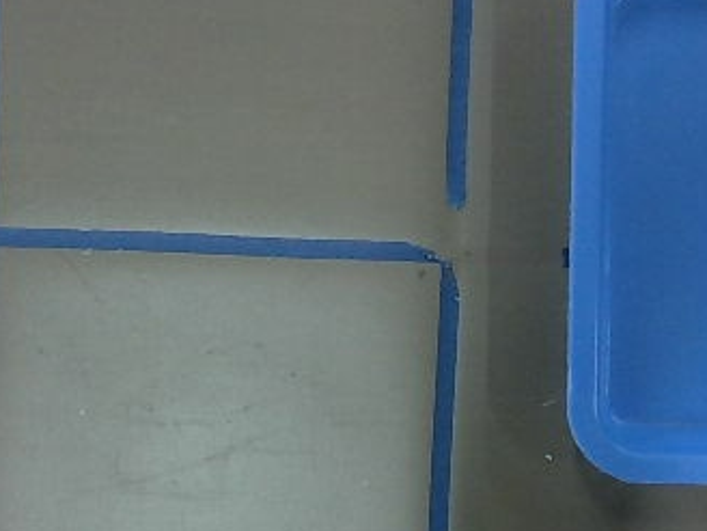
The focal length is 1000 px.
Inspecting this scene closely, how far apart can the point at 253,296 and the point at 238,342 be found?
25 mm

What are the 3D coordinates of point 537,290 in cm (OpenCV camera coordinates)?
(9.4, 1.3, 50.7)

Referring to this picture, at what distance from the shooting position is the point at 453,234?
1.673 ft

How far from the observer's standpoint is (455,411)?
0.509 meters

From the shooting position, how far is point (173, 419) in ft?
1.694

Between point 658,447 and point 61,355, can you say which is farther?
point 61,355

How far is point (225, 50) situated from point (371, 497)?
0.240 m

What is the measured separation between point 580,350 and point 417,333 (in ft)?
0.277

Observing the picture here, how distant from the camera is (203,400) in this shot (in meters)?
0.516

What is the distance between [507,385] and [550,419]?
28 millimetres

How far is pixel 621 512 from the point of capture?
0.505 m

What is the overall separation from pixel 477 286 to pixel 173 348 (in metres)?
0.160

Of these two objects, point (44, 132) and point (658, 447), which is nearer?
point (658, 447)

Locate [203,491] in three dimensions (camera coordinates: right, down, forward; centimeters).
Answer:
(-7.8, 11.7, 51.5)

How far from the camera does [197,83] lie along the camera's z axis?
1.695 feet

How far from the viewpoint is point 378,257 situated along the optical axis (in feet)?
1.678

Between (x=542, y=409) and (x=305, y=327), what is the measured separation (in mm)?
129

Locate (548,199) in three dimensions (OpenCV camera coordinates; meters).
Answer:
(0.099, -0.033, 0.507)

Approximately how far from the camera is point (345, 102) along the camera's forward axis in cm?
51.3

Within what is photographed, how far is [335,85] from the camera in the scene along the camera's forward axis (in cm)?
51.3
